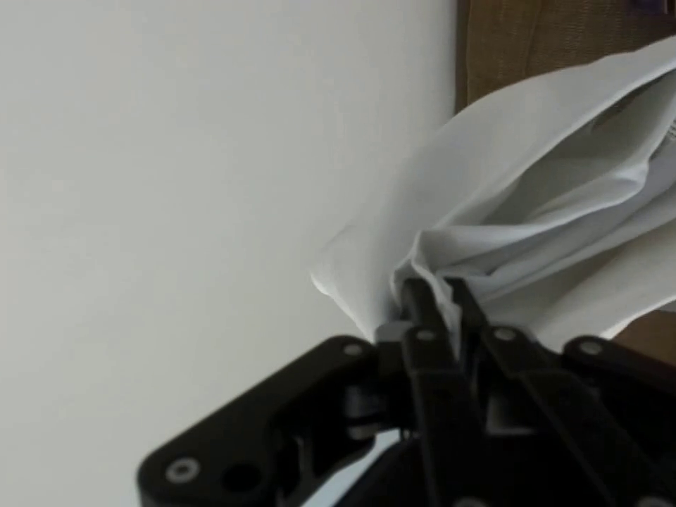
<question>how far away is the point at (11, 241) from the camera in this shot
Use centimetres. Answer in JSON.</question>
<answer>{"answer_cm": 58.4}</answer>
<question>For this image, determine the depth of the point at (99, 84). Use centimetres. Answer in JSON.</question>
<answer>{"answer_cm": 58.5}</answer>
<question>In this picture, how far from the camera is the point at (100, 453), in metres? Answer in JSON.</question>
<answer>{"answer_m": 0.721}</answer>
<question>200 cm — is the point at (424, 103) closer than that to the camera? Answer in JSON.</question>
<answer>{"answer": true}</answer>
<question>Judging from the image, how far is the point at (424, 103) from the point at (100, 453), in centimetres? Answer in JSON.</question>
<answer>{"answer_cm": 71.7}</answer>
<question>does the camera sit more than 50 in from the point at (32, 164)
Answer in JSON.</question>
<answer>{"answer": false}</answer>
